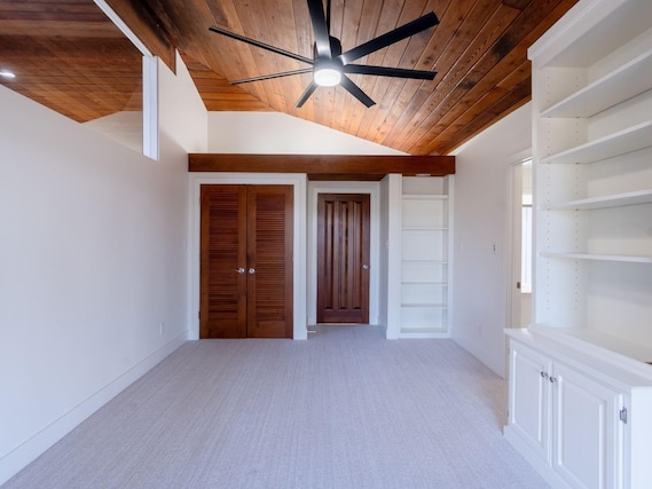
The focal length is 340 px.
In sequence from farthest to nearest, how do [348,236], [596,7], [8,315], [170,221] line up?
[348,236], [170,221], [8,315], [596,7]

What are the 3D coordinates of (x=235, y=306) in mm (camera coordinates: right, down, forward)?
(-1165, 799, 4433)

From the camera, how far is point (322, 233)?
5.29 metres

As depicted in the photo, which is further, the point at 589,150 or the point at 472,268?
the point at 472,268

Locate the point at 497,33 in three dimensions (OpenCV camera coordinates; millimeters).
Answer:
(1066, -1306, 2105)

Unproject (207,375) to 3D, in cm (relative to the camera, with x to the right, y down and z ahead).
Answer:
(-112, 124, 326)

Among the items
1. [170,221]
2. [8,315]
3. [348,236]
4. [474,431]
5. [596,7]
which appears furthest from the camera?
[348,236]

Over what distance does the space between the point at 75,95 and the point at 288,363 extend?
290 cm

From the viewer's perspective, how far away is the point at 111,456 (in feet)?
6.72

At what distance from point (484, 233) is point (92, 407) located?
381 cm

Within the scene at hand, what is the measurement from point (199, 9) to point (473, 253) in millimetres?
3641

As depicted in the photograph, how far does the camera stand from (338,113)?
14.1ft

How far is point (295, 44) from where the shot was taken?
120 inches

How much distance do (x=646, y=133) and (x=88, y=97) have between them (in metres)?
3.46

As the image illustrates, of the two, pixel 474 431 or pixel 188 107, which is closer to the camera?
pixel 474 431

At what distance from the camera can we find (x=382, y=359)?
3721mm

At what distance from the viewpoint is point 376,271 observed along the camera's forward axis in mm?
5293

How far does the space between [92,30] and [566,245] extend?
3779 mm

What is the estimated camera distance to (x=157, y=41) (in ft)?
11.6

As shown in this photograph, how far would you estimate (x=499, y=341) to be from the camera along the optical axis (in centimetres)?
331

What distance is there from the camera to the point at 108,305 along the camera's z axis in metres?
2.75

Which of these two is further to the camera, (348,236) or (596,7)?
(348,236)

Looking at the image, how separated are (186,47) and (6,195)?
2872 mm
